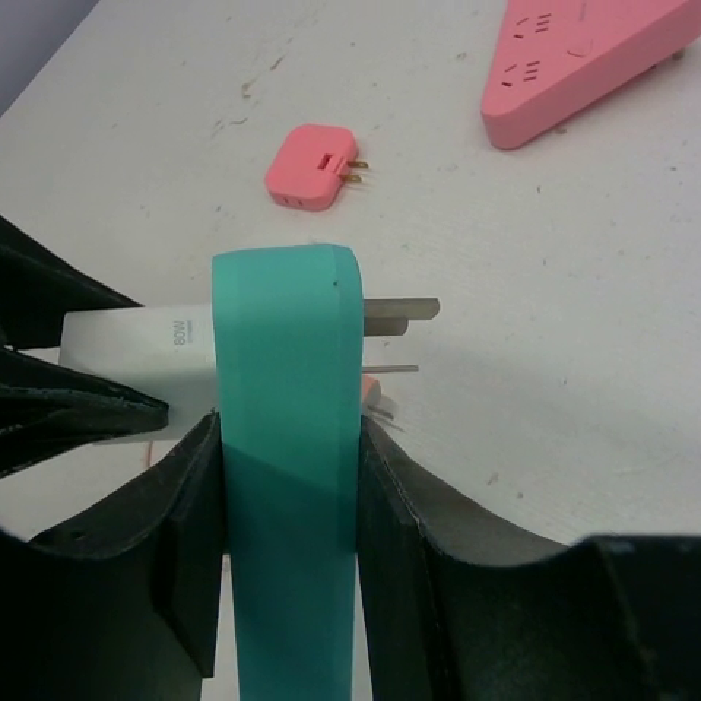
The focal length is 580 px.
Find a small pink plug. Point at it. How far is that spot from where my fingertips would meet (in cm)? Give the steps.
Where the fingertips would meet: pixel (292, 428), depth ~ 14.9 cm
Small pink plug: pixel (313, 161), depth ~ 41.3 cm
Ahead = object depth - fingertip depth = 41.3 - 14.9 = 26.4 cm
Right of the fingertips ~ 1.2 cm
Down from the fingertips ~ -16.1 cm
Total distance = sqrt(ahead**2 + right**2 + down**2) = sqrt(26.4**2 + 1.2**2 + (-16.1)**2) = 30.9 cm
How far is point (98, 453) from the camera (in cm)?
39.5
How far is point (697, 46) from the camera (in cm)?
35.8
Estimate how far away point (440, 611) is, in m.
0.066
